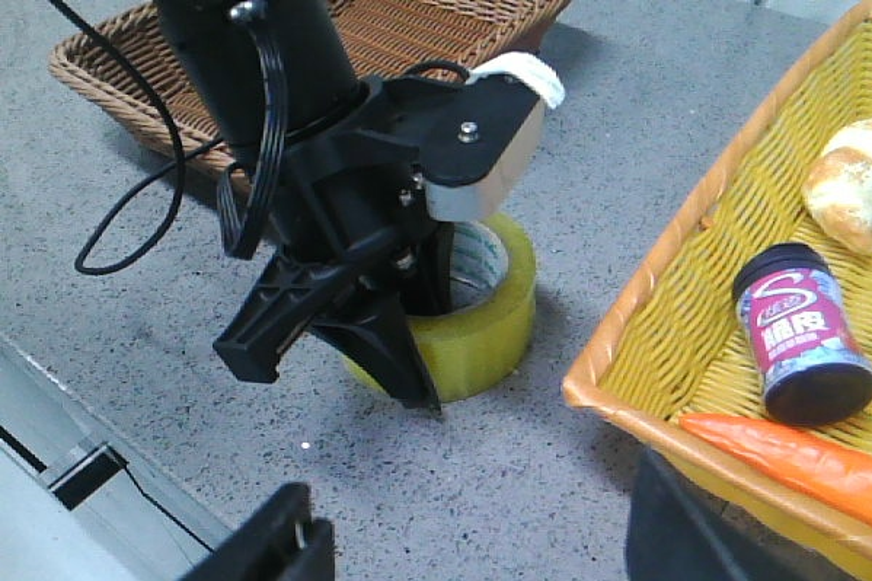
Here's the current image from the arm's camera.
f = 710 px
If paint floods the photo upward from the bottom, does the tape stay clear of it longer than the croissant?
Answer:
no
From the camera's viewpoint, on which side of the croissant is the tape located: right or left?
Answer:
left
Tap the tape on its right side, camera view. Does the tape end up closer or farther, relative to the croissant?
Answer:
farther
